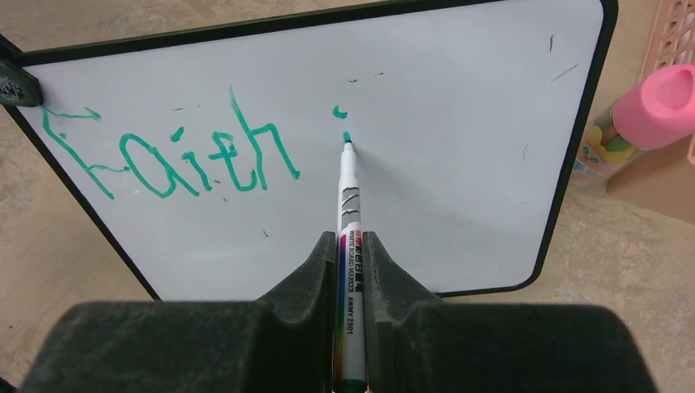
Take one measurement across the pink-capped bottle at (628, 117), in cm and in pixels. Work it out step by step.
Actual span: about 3.7 cm
Opposite edges: (619, 98), (646, 150)
Span in pixels = sqrt((646 - 619)^2 + (150 - 98)^2) = 59 px
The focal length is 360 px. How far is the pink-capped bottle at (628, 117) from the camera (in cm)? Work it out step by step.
Depth = focal length * actual span / span in pixels = 360 * 3.7 / 59 = 22.6 cm
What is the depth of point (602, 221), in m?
0.308
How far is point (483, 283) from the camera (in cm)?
27.0
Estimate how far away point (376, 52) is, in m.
0.163
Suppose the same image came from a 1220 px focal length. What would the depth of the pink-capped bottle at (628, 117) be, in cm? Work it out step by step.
Depth = focal length * actual span / span in pixels = 1220 * 3.7 / 59 = 76.5 cm
